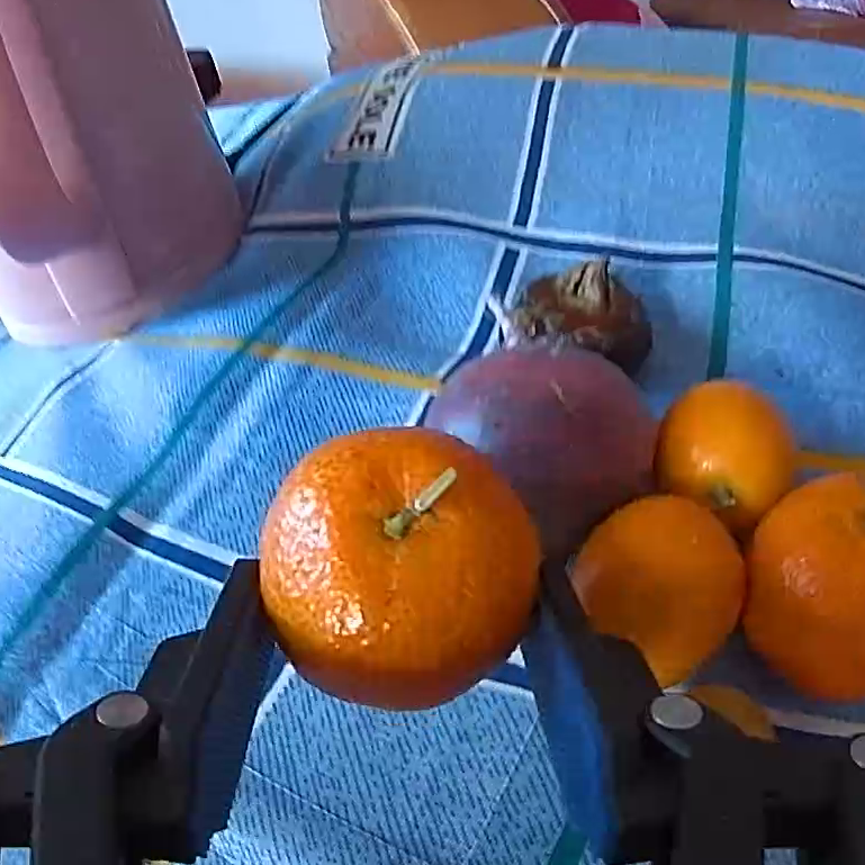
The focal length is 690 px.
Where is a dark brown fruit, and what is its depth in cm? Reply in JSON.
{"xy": [588, 307], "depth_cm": 19.4}
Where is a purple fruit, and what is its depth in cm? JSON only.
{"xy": [543, 431], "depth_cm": 13.9}
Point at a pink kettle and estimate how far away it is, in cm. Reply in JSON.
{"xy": [37, 77], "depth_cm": 21.0}
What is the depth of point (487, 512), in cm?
10.3
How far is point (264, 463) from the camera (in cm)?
20.1
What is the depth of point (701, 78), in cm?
23.6
